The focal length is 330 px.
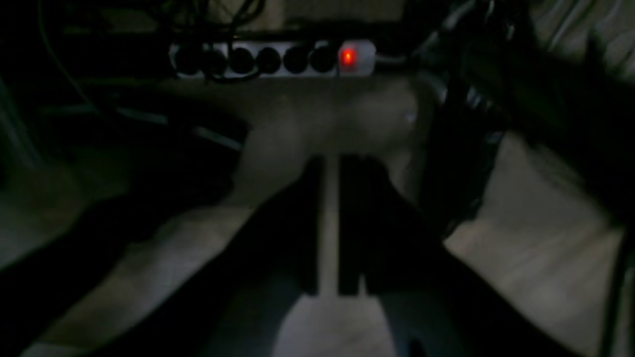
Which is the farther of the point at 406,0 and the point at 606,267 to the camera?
the point at 606,267

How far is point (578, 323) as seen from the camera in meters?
0.869

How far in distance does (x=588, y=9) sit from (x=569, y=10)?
0.102 ft

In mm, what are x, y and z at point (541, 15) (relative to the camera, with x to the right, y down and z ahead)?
(353, -258, 516)

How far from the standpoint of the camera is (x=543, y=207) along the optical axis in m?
0.712

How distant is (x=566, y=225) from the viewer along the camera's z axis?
72.7 centimetres

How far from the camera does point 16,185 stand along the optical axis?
2.569ft

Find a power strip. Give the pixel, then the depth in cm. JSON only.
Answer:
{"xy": [272, 60], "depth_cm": 48.8}

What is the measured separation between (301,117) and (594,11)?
508mm

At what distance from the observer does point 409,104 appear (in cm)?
61.6

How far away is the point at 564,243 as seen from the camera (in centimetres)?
75.1

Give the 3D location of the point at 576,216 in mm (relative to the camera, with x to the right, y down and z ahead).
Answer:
(588, 86, 714)

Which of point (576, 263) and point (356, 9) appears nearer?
point (356, 9)

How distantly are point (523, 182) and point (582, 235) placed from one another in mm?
226

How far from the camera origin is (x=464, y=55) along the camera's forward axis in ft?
1.515

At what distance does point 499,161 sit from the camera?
666 millimetres

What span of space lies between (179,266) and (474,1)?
86.1 centimetres

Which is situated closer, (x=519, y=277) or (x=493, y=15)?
(x=493, y=15)
